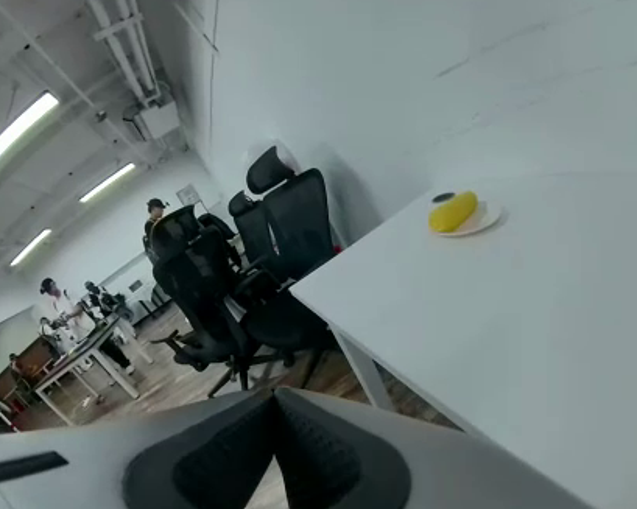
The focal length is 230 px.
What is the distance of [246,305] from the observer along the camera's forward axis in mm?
1371

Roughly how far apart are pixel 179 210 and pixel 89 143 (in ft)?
12.45

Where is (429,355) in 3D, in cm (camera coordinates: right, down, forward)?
(13.0, 11.3, 25.2)

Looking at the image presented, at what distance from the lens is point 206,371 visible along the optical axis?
186.3 cm

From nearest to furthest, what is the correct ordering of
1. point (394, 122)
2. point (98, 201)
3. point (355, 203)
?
point (394, 122), point (355, 203), point (98, 201)

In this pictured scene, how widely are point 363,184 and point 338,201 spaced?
291 millimetres

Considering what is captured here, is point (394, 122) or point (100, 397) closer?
point (394, 122)

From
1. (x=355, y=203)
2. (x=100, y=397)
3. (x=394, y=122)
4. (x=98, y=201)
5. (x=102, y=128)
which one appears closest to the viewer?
(x=394, y=122)

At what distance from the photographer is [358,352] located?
620 millimetres

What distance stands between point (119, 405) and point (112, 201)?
4.04m

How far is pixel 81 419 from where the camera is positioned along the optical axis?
1692 mm

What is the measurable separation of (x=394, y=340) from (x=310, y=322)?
753 mm

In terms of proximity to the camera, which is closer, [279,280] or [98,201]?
[279,280]

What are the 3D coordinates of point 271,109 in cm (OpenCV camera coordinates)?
(-26.9, -93.0, 136.9)

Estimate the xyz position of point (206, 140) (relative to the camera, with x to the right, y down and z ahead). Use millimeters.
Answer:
(-1656, -1786, 3184)

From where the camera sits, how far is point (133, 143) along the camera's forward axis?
3182mm

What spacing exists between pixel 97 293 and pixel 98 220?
1554 mm

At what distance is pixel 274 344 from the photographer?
41.63 inches

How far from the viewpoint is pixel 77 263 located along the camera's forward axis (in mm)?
3378

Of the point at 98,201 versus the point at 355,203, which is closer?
the point at 355,203

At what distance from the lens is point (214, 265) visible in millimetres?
1192

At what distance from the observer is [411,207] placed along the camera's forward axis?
73.1cm

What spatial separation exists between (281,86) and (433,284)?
1292 millimetres
